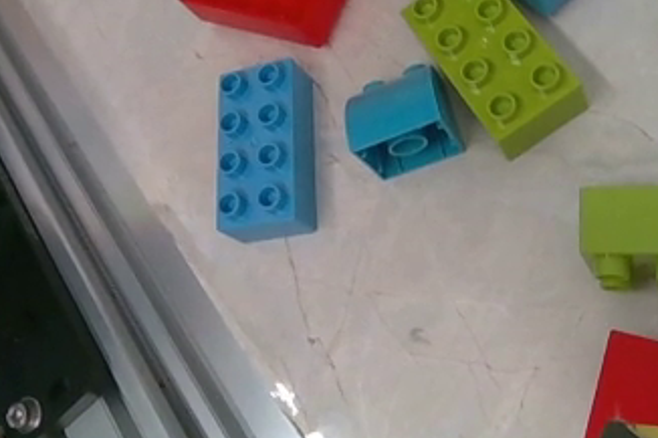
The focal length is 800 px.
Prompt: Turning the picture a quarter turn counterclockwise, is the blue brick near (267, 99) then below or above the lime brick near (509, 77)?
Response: below

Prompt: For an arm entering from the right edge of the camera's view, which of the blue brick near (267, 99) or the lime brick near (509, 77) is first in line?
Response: the lime brick

